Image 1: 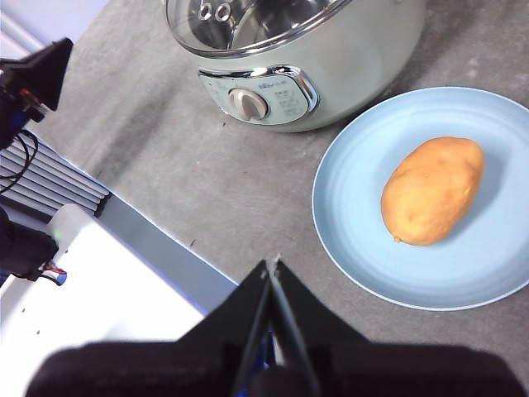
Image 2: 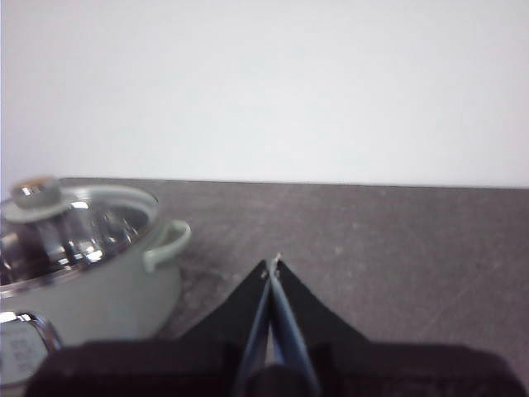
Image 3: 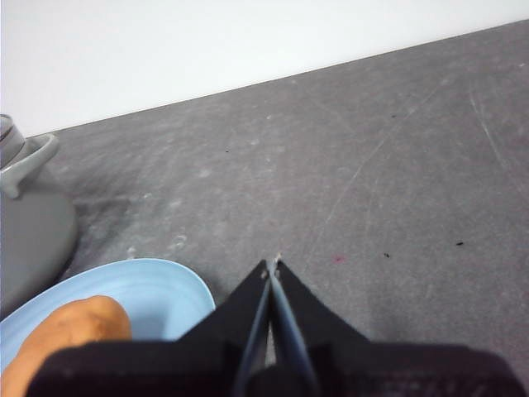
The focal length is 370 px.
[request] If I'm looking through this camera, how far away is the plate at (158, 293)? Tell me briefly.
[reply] Around 12.1 in.
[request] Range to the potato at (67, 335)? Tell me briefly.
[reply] Approximately 8.6 in.
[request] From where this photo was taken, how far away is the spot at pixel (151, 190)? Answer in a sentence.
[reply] It's 18.6 in away.
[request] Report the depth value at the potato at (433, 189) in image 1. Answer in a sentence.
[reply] The potato at (433, 189) in image 1 sits about 10.7 in away.
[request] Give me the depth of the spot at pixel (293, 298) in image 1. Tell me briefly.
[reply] 3.9 in or so.
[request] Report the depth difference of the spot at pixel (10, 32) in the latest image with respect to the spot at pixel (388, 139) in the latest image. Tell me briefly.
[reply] 11.0 in farther.
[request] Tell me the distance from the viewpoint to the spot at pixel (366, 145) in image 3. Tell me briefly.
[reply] Maybe 17.0 in.
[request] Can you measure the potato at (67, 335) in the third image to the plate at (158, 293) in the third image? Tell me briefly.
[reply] ~3.6 in
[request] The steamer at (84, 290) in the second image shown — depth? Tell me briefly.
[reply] Close to 13.1 in.
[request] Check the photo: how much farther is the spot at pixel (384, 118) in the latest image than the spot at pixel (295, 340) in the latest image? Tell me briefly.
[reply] 15.4 in more distance.
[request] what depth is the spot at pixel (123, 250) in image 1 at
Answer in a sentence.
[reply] Its depth is about 18.4 in.
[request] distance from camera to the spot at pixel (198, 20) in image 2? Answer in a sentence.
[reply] It's about 30.0 in away.
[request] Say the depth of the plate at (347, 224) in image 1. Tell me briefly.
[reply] Roughly 13.7 in.
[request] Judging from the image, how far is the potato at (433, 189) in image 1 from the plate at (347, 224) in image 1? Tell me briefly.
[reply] 3.7 in or so.
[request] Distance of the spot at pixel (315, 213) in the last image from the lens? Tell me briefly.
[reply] Estimated at 13.8 in.
